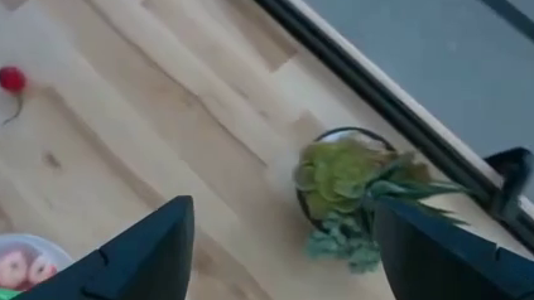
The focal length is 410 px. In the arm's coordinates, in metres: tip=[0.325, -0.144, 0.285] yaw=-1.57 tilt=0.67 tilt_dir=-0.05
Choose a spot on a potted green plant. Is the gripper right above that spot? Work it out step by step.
Potted green plant: pixel (360, 189)
Spot straight below the gripper: (255, 257)
Error right in the picture ≈ 0.083 m
Error up in the picture ≈ 0.051 m
Picture right, in the arm's axes = (cos(yaw), sin(yaw)) = (cos(-1.57), sin(-1.57)) = (0.001, -1.000)
Picture up, in the arm's axes = (-sin(yaw), cos(yaw)) = (1.000, 0.001)
Move = error right * picture right + error up * picture up = 0.083 * (0.001, -1.000) + 0.051 * (1.000, 0.001) = (0.051, -0.083) m
Target = tip + move = (0.325, -0.144) + (0.051, -0.083) = (0.376, -0.227) m
Distance to move = sqrt(0.051^2 + (-0.083)^2) = 0.097 m
Lined up (within 0.02 m)? 0.097 >= 0.02, so no
